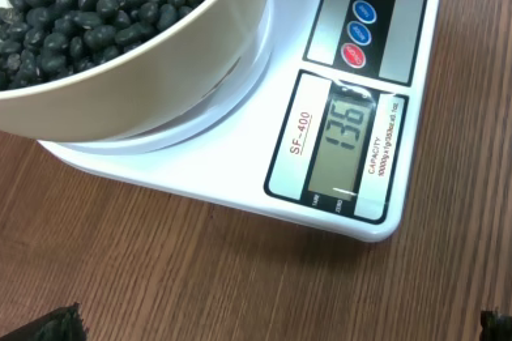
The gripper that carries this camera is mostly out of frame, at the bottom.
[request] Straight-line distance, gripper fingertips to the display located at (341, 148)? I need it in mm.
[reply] 117
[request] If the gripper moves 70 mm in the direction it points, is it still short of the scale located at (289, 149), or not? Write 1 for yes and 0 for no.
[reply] 1
